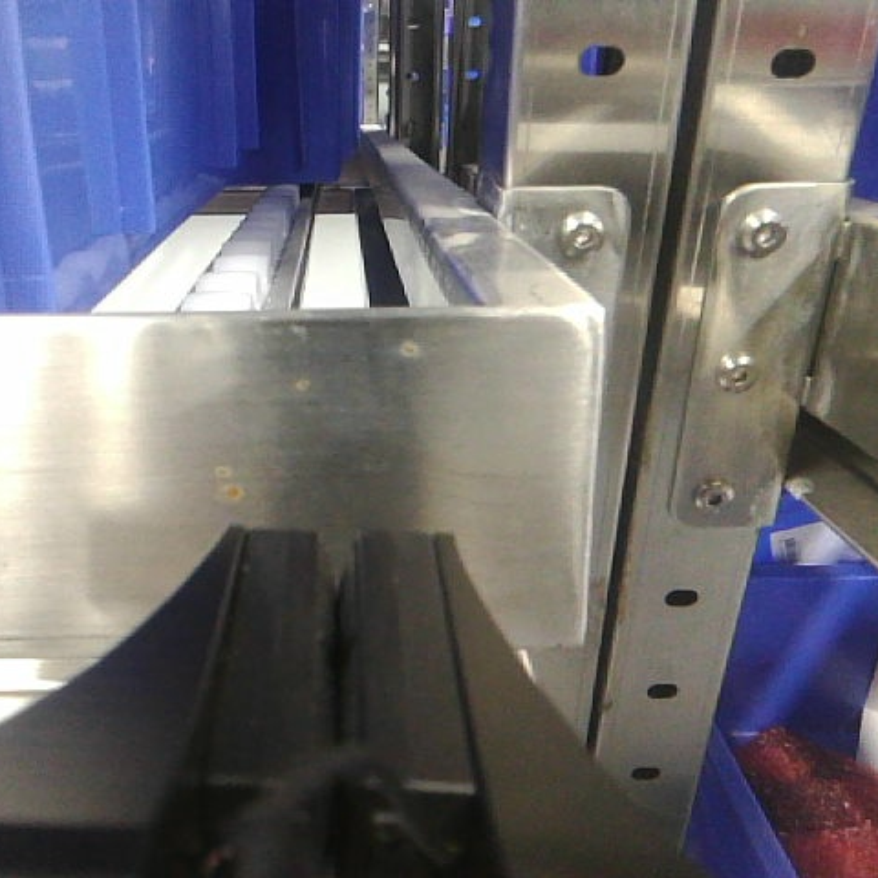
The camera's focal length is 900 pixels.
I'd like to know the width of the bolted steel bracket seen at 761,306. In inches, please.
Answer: Looks like 1.4 in.
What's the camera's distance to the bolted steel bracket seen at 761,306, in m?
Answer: The camera is 0.291 m from the bolted steel bracket seen at 761,306.
